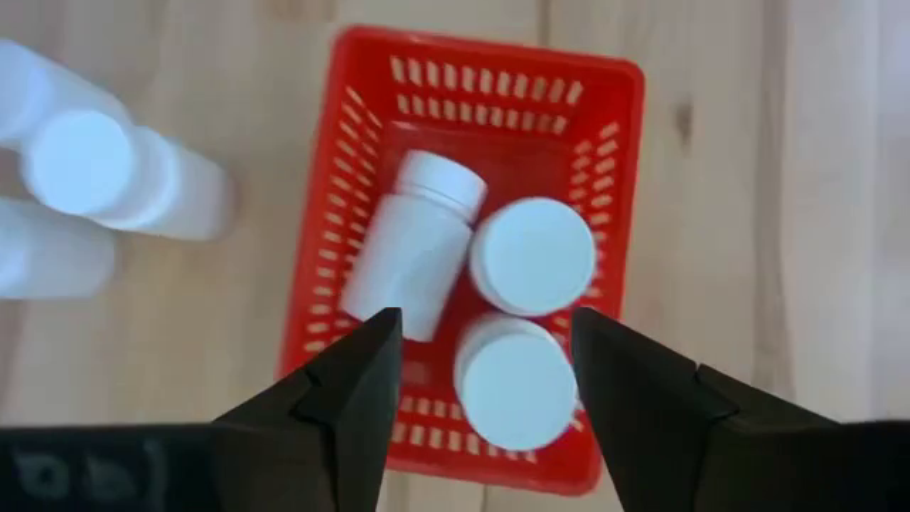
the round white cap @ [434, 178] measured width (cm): 1.7
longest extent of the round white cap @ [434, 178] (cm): 3.4
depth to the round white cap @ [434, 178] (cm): 17.8
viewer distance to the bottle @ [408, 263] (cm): 17.7
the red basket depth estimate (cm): 20.0
